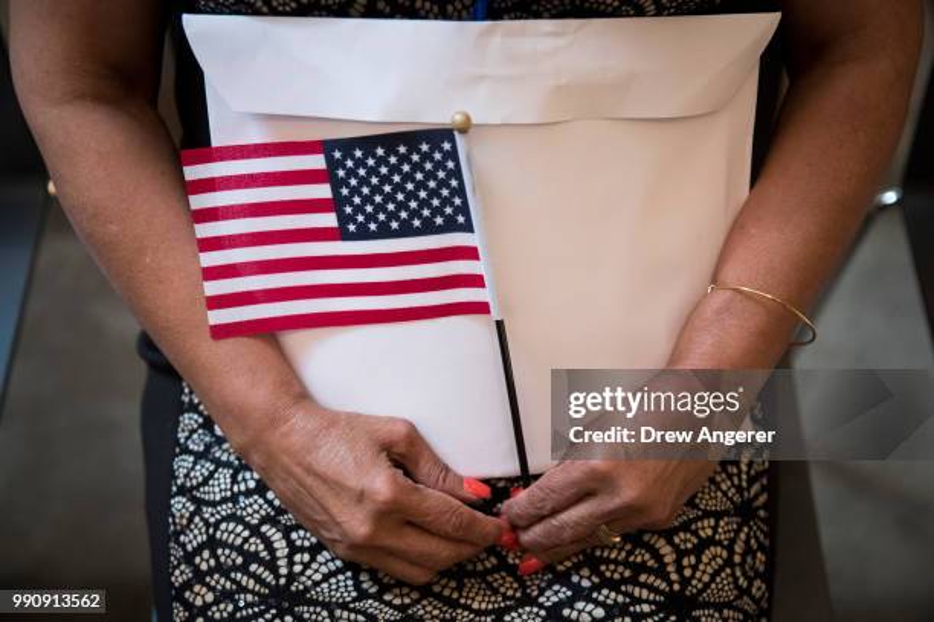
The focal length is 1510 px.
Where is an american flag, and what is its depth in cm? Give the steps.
Location: (334, 230)
Edge pixels: (197, 234), (475, 234)
Apparent size = 475 - 197 = 278 px
Actual size ~ 15.1 cm
Distance from the camera = focal length * actual size / apparent size = 1510 * 15.1 / 278 = 82.0 cm
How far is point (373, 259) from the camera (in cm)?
82.5
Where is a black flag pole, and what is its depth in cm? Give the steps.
Location: (502, 339)
Edge pixels: (457, 113), (527, 485)
Apparent size = sqrt((527 - 457)**2 + (485 - 113)**2) = 379 px
Actual size ~ 20.0 cm
Distance from the camera = focal length * actual size / apparent size = 1510 * 20.0 / 379 = 79.7 cm
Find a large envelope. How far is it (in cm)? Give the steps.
Location: (547, 192)
Edge pixels: (212, 142), (734, 215)
Apparent size = sqrt((734 - 212)**2 + (215 - 142)**2) = 527 px
Actual size ~ 28.5 cm
Distance from the camera = focal length * actual size / apparent size = 1510 * 28.5 / 527 = 81.7 cm
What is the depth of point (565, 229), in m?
0.82
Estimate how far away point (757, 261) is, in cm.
84.5
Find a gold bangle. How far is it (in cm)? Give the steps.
Location: (776, 301)
Edge pixels: (710, 284), (815, 331)
Apparent size = sqrt((815 - 710)**2 + (331 - 284)**2) = 115 px
Actual size ~ 6.5 cm
Distance from the camera = focal length * actual size / apparent size = 1510 * 6.5 / 115 = 85.3 cm
